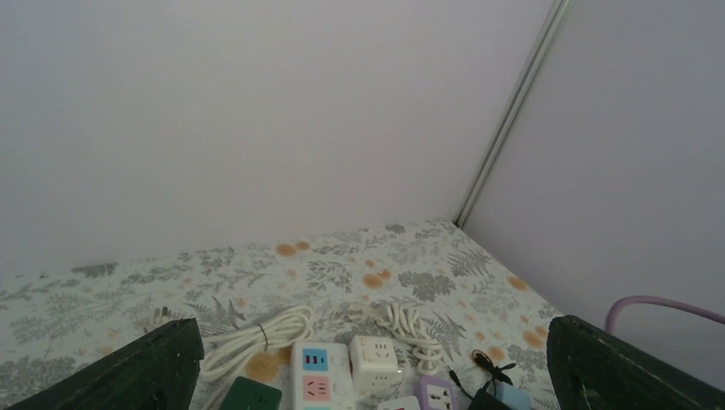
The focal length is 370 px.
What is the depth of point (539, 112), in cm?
86.9
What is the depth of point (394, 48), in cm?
64.5
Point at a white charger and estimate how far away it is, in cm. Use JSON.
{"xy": [376, 371], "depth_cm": 48.9}
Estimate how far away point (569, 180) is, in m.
0.825
